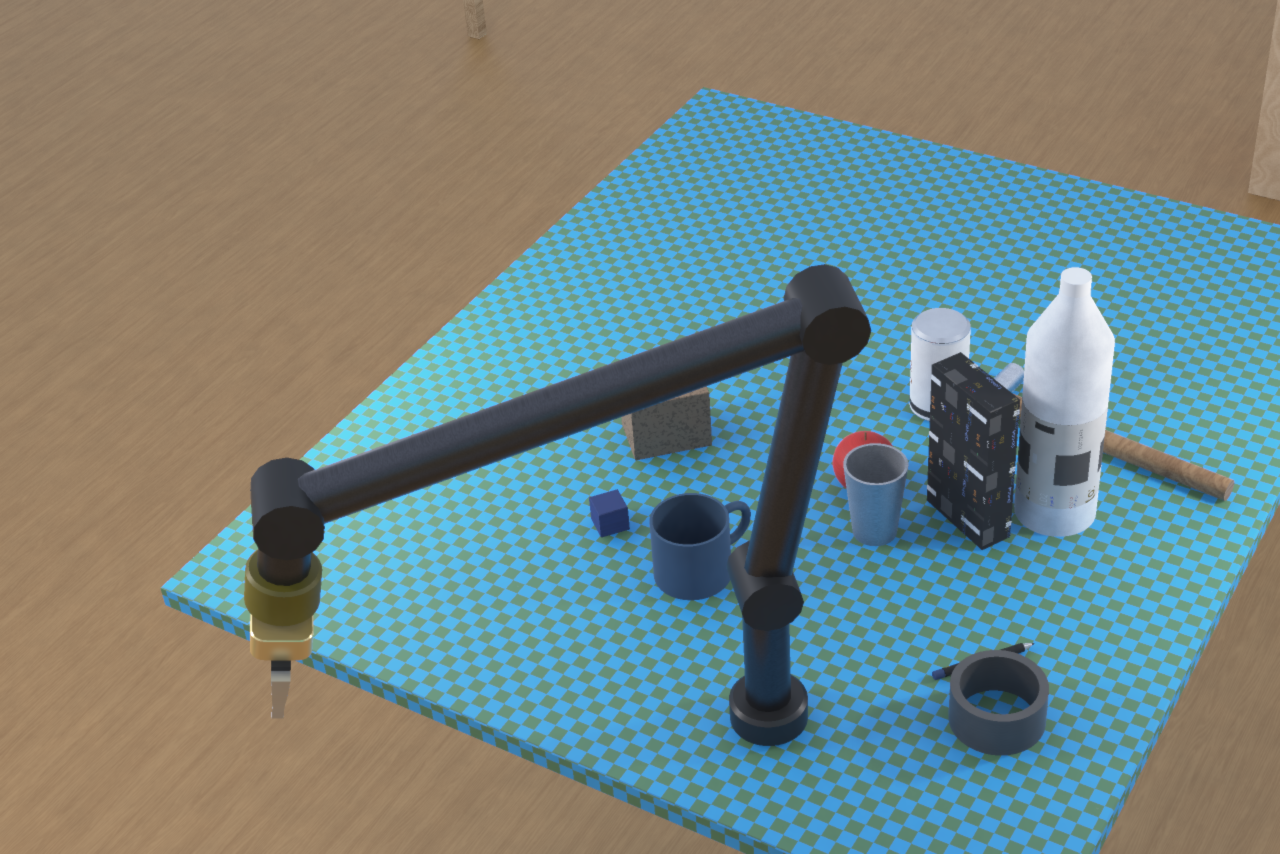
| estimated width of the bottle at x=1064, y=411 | 0.09 metres |
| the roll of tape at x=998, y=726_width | 0.09 metres |
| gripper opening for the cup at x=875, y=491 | 0.06 metres |
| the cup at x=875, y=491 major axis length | 0.11 metres |
